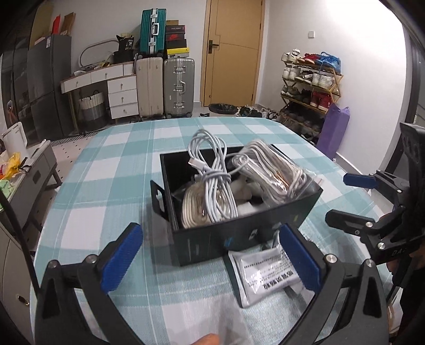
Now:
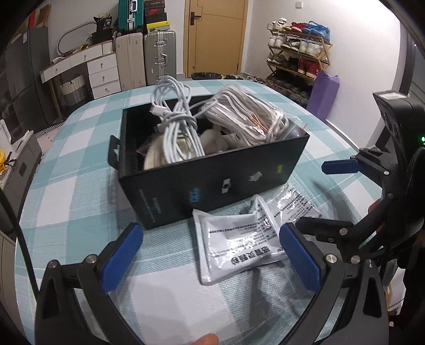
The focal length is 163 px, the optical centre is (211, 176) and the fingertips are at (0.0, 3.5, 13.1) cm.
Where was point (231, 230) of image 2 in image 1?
[261, 262]
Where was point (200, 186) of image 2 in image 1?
[234, 236]
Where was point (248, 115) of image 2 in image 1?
[273, 171]
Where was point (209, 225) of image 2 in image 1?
[243, 262]
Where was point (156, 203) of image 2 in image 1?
[197, 248]
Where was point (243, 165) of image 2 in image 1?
[268, 219]
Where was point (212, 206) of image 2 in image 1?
[242, 248]
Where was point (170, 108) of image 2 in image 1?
[206, 161]
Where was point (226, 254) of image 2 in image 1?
[259, 282]
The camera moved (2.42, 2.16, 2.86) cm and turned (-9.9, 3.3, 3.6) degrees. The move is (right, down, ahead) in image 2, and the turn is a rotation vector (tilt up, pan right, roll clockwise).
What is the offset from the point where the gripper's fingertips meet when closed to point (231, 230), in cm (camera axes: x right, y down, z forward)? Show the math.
Same point in image 1: (261, 262)
Lens distortion: too large to triangulate
Depth by eye ~ 13.7 cm
Right of the camera ~ 1.7 cm
Down from the camera ~ 4.7 cm
Offset = (right, down, depth) - fingertips = (1.7, 4.7, 13.7) - (0.0, 3.5, 13.1) = (1.7, 1.2, 0.6) cm
Is that point where the fingertips would close? maybe
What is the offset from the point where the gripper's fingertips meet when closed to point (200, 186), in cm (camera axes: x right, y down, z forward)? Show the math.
Same point in image 1: (234, 236)
Lens distortion: small
With the camera's turn undone = (234, 236) rotated by (9.9, -3.3, -3.6) degrees = (226, 204)
Parallax in x = 226 - 200 = 26 px
Pixels from centre = 226 - 211 = 15 px
Depth = (focal length * move right - pixels from centre * move ahead) / parallax = (163 * 2.42 - 15 * 2.86) / 26 = (394.46 - 42.9) / 26 = 351.56 / 26 = 13.5 cm
Right of the camera = (x - centre x) * depth / focal length = (200 - 211) * 13.5 / 163 = -0.9 cm
Down from the camera = (y - centre y) * depth / focal length = (186 - 176) * 13.5 / 163 = 0.8 cm
Offset = (right, down, depth) - fingertips = (-0.9, 0.8, 13.5) - (0.0, 3.5, 13.1) = (-0.9, -2.7, 0.4) cm
Is that point where the fingertips would close? no
